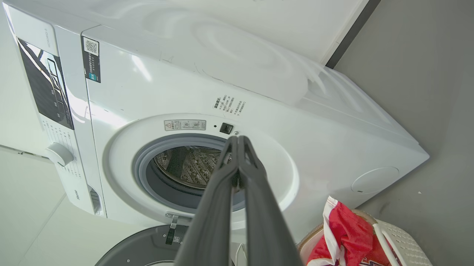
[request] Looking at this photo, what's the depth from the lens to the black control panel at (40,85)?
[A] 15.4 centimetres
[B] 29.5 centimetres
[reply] [B]
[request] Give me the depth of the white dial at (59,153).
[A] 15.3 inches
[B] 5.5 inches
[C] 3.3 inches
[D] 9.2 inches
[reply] [A]
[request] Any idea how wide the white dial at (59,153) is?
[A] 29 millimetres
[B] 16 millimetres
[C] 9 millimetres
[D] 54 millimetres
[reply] [D]
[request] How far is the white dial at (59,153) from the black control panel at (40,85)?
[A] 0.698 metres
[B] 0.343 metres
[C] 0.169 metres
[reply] [C]
